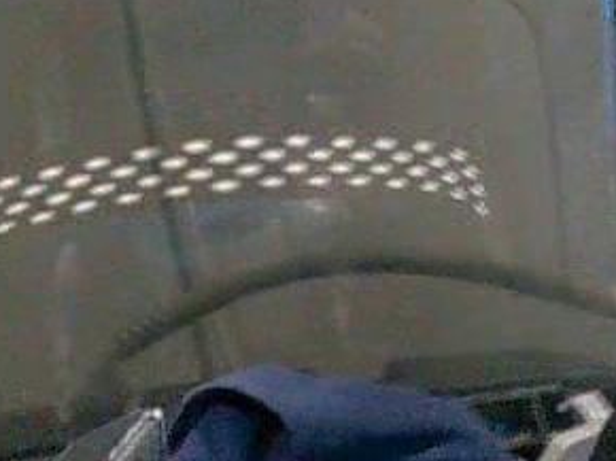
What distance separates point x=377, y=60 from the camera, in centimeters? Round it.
I'd say 43 cm.
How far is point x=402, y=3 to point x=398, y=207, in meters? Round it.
It comes to 0.10 m.
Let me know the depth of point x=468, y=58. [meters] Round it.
Its depth is about 0.44 m.
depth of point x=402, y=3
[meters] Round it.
Roughly 0.43 m.
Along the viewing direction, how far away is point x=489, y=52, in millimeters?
Roughly 445 mm.
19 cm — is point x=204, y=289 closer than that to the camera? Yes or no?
no
